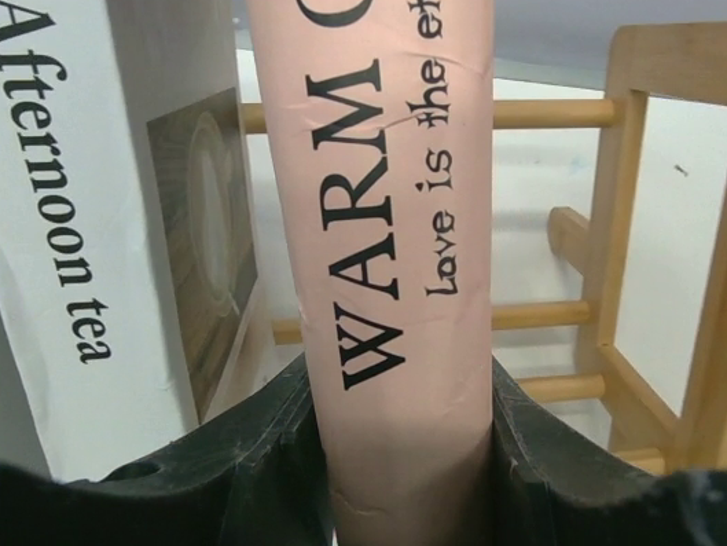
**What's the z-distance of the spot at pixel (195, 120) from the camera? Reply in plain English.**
Looks like 19.0 cm.

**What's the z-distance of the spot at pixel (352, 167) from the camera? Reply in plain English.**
Looks like 8.0 cm.

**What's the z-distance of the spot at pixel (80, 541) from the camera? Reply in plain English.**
Looks like 4.5 cm.

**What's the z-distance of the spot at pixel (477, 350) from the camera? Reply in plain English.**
Looks like 9.1 cm.

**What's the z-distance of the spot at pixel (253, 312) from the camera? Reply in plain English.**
Looks like 26.4 cm.

